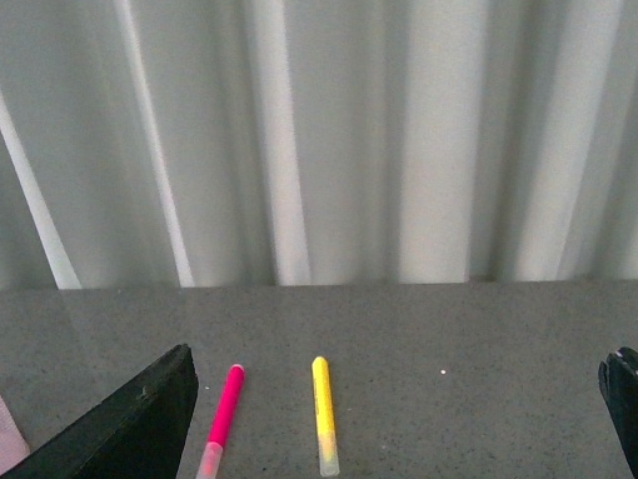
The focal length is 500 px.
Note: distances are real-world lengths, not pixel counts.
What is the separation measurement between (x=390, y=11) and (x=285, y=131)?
0.170m

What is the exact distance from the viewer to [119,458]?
75 mm

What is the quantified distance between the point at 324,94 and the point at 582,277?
1.473 ft

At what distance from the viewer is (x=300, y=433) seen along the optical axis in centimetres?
44.1

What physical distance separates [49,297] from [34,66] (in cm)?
28.6

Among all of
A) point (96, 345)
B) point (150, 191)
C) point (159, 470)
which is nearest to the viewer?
point (159, 470)

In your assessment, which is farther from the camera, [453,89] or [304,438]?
[453,89]

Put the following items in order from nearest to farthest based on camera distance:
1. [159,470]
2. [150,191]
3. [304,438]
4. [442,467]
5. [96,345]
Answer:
[159,470]
[442,467]
[304,438]
[96,345]
[150,191]

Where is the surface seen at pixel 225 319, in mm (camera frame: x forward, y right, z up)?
(599, -110, -95)

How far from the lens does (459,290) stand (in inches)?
24.41

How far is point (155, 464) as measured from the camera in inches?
3.34

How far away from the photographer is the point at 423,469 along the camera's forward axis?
0.401 metres

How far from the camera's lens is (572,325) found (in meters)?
0.551

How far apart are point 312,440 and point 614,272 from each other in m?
0.504

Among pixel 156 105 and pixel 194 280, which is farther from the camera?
pixel 194 280

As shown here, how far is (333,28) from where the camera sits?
52.4cm

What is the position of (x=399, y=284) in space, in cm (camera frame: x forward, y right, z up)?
(67.6, 11.1, -6.2)

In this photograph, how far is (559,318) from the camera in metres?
0.563

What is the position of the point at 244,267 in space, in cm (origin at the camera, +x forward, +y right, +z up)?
(70.8, -10.4, -3.9)

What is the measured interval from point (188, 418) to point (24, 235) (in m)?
0.712

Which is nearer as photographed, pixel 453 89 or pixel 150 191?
pixel 453 89

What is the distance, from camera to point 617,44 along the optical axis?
51.3 cm

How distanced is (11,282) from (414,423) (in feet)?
1.964
